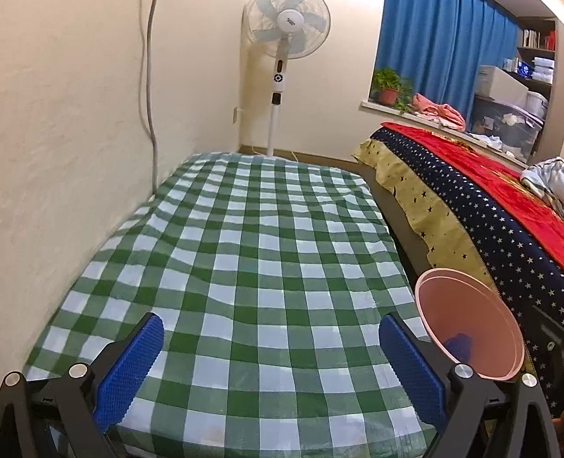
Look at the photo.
A straight line from the fan at (288, 22) to the spot at (376, 28) would be 0.68m long.
The camera is separated from the fan at (288, 22) by 1.01m.
Of the spot at (213, 159) and the spot at (376, 28), the one with the larger depth is the spot at (376, 28).
Ranking the spot at (445, 365) and the spot at (267, 151) by depth, the farther comes out as the spot at (267, 151).
In terms of distance to the camera, between the spot at (240, 285) and the spot at (391, 120) the larger belongs to the spot at (391, 120).
The actual distance between the spot at (240, 285) and the spot at (213, 159) is close to 0.46m.
The direct distance between the spot at (391, 120) and the spot at (445, 365) works out to 1.87m.
